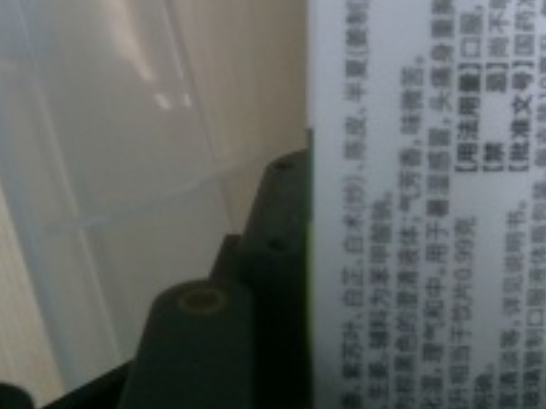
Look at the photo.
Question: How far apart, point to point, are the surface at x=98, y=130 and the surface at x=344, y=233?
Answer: 14.4 centimeters

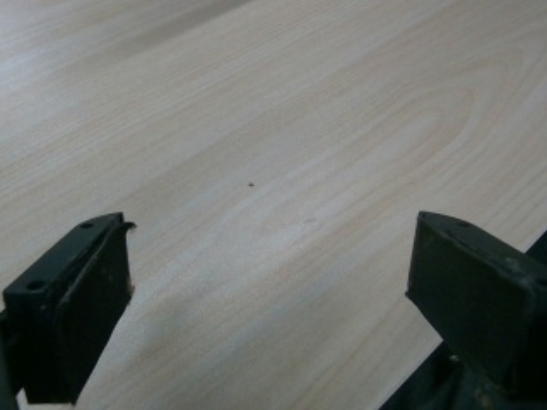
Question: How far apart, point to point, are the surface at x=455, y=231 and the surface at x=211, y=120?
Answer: 11.1 centimeters

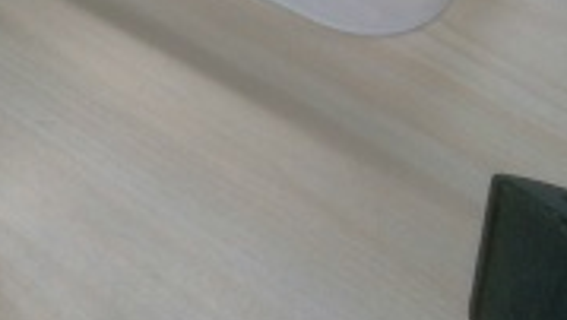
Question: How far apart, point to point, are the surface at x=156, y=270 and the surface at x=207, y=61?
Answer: 6.6 centimeters

